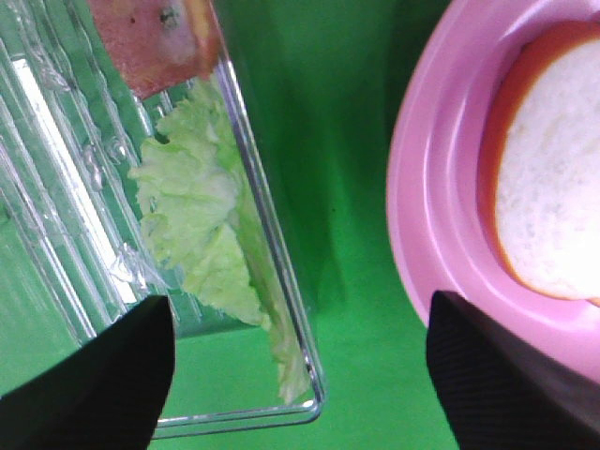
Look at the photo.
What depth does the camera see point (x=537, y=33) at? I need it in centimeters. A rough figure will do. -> 15
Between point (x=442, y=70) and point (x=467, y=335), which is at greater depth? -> point (x=442, y=70)
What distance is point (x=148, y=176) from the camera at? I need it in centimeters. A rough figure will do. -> 19
